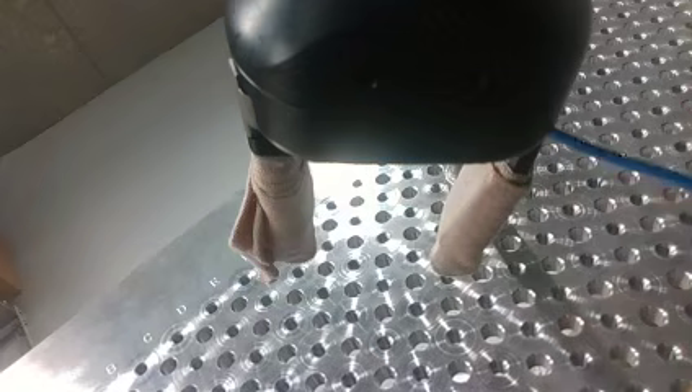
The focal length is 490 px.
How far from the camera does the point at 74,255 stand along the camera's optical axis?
141.7 cm

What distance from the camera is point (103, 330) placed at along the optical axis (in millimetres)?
252

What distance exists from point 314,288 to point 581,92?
7.25 inches

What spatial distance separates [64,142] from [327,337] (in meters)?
2.05

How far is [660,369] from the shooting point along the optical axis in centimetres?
16.8

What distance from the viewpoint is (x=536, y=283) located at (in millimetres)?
203

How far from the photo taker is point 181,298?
25.2 centimetres

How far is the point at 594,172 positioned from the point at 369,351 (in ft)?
0.44

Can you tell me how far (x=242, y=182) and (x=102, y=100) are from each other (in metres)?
1.04

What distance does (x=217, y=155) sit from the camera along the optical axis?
1587mm

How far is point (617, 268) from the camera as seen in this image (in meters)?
0.20

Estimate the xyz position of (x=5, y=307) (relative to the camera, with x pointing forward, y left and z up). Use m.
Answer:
(1.262, 0.881, -0.246)

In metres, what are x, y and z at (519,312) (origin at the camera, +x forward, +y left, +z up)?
(0.196, -0.066, -0.040)

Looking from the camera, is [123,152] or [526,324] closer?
[526,324]

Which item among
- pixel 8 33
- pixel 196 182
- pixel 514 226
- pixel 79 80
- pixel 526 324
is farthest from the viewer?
pixel 79 80

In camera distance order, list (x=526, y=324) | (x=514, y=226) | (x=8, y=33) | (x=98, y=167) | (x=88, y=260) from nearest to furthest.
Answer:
(x=526, y=324)
(x=514, y=226)
(x=88, y=260)
(x=98, y=167)
(x=8, y=33)

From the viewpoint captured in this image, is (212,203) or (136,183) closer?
(212,203)

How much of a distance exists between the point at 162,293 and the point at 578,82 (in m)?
0.26

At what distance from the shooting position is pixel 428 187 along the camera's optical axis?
25.8cm

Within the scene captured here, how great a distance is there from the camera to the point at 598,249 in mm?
206

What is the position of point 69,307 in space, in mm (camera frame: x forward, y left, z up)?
(1285, 729, -249)

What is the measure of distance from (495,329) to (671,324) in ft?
0.20

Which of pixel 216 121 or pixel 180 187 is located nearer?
pixel 180 187
